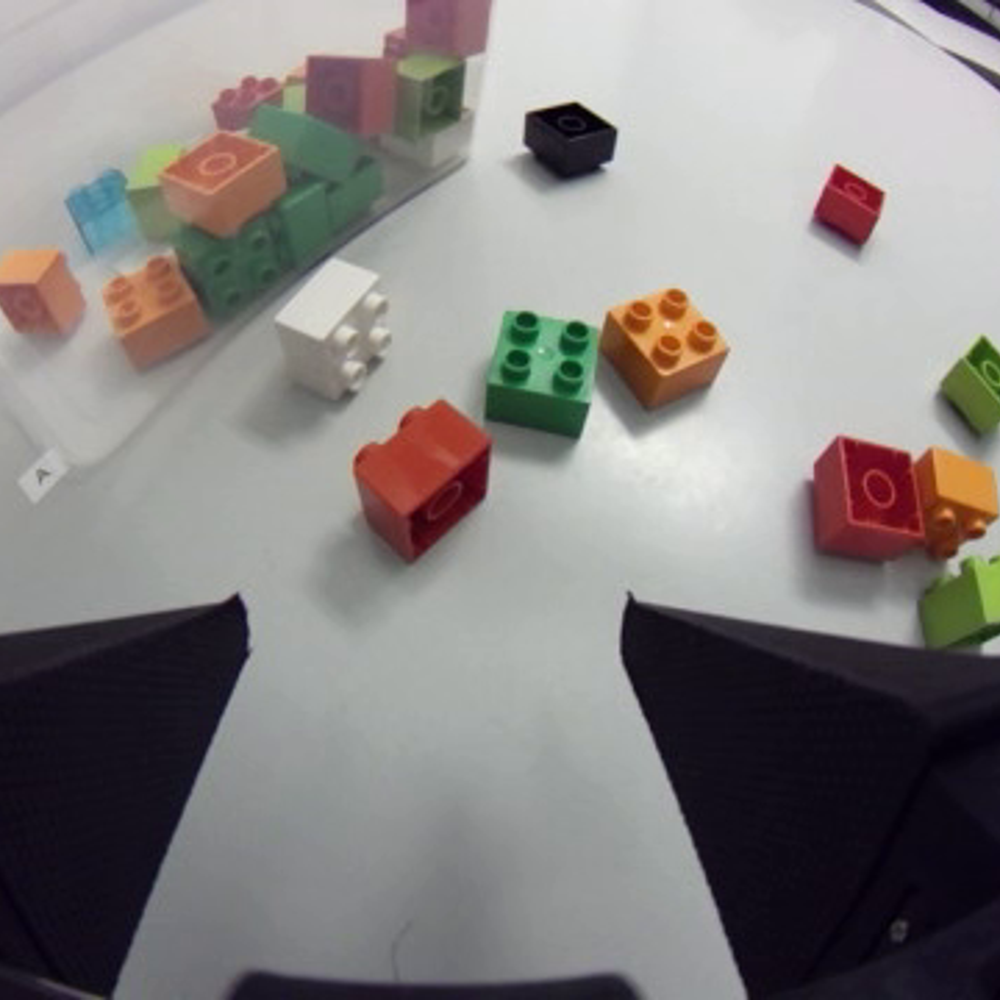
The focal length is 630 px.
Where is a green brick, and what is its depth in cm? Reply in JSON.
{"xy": [548, 348], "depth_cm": 19.0}
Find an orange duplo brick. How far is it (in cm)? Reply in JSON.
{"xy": [665, 348], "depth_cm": 19.2}
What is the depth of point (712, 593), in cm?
16.8
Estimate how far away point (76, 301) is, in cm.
14.7
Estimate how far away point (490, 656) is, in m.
0.161
